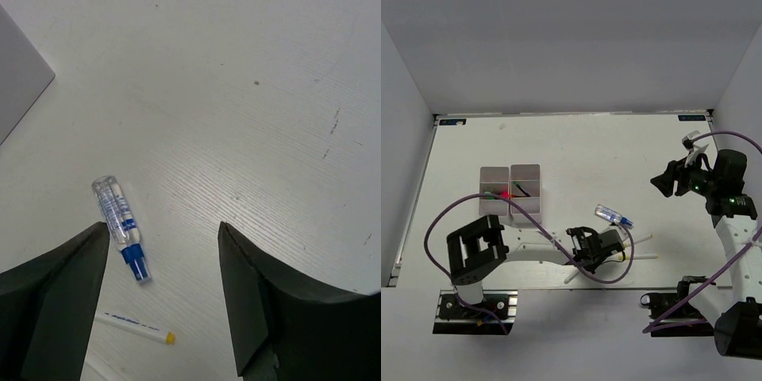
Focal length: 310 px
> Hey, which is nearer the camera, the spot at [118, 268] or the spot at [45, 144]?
the spot at [118, 268]
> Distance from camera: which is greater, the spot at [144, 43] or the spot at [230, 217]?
the spot at [144, 43]
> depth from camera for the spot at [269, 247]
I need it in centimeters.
34.5 centimeters
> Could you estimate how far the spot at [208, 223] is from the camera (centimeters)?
36.3 centimeters
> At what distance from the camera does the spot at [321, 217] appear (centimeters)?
34.8 centimeters
